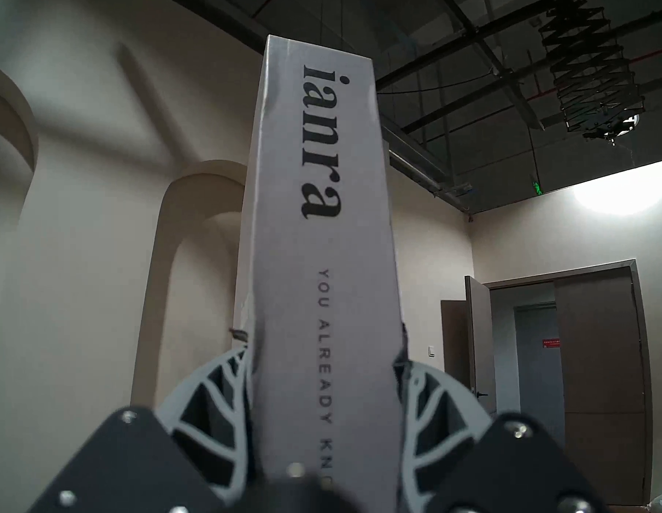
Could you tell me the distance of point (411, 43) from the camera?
4055 millimetres

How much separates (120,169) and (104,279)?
1.499 ft

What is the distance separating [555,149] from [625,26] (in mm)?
2949

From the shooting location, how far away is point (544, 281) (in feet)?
11.304

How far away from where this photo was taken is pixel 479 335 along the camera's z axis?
3.289 meters

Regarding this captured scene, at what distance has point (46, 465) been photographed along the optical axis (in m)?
0.977

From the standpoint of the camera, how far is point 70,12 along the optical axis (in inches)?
51.11

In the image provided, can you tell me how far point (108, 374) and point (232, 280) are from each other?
78.1cm

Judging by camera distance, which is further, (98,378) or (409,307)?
(409,307)

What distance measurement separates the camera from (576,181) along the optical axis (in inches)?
191.91

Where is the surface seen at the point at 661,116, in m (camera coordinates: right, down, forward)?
(4.468, -1.886, 4.013)

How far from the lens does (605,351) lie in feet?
9.638

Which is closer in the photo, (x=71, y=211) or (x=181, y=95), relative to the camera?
(x=71, y=211)

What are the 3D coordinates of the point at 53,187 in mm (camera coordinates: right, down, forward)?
(-1014, -252, 1177)

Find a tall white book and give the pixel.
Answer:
(319,207)

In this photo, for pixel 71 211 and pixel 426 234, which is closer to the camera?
pixel 71 211

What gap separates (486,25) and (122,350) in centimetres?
222.4

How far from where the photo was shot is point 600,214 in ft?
10.398
